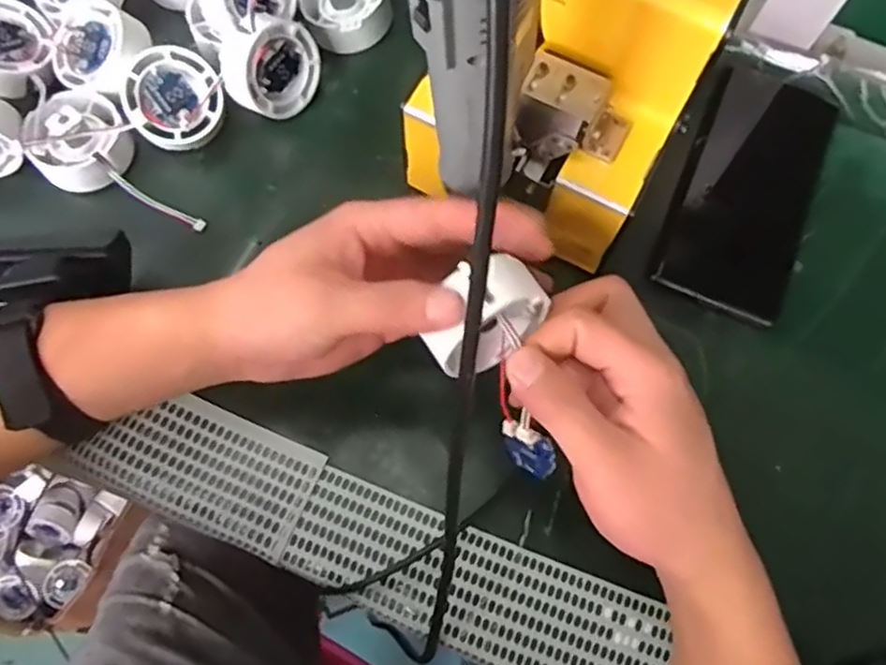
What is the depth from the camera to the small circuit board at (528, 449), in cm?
31.0
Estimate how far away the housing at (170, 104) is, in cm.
41.6
